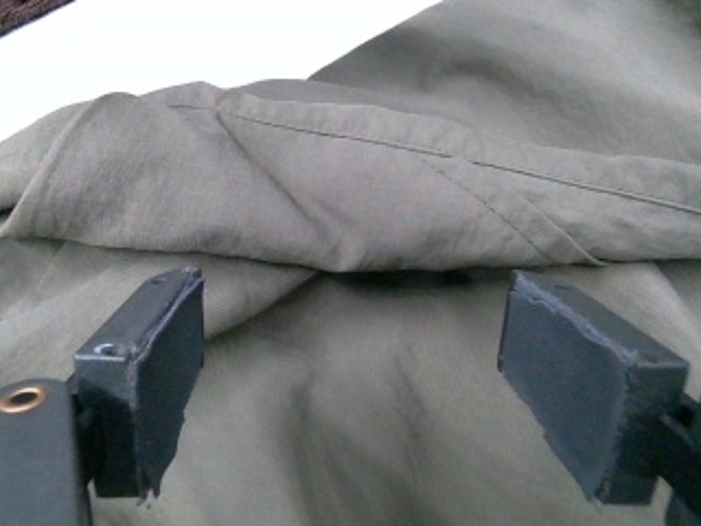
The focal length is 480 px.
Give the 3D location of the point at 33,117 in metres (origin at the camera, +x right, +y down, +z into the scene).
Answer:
(-0.171, -0.079, 0.242)

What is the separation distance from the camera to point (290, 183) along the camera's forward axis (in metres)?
0.12

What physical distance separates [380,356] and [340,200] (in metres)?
0.04

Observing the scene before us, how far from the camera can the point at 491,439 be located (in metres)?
0.11

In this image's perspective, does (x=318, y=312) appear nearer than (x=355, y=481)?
No

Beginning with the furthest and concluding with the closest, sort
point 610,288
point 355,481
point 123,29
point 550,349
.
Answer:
point 123,29 → point 610,288 → point 355,481 → point 550,349

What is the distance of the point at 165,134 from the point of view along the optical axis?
0.419ft

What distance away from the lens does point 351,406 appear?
0.12m

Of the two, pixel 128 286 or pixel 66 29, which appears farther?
pixel 66 29

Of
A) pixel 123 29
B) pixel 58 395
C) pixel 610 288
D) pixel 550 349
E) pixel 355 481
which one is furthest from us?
pixel 123 29

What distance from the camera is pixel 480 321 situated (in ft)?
0.46

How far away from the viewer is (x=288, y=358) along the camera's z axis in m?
0.14

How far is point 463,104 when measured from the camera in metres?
0.18

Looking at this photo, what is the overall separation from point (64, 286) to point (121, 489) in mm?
116

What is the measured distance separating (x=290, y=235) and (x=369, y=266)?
0.02m

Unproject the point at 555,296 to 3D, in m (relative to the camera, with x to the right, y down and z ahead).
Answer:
(0.036, 0.006, 0.088)

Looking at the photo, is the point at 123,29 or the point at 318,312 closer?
the point at 318,312

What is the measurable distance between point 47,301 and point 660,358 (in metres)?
0.16

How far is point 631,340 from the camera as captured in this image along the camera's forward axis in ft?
0.24

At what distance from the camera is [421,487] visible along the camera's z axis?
104 millimetres

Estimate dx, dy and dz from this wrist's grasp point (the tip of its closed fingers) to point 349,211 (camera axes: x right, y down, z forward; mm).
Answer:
(1, -20, 9)

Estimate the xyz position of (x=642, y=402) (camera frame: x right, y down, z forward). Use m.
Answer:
(0.040, 0.019, 0.070)

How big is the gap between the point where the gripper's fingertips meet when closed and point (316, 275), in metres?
0.05

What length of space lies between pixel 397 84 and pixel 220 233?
99mm

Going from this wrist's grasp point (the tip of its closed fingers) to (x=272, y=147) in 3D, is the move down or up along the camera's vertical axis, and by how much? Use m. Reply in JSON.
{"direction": "up", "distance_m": 0.037}

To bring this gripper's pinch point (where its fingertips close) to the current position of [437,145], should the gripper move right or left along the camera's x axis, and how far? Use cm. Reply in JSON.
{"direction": "right", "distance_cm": 2.4}

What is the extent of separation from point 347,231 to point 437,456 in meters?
0.06
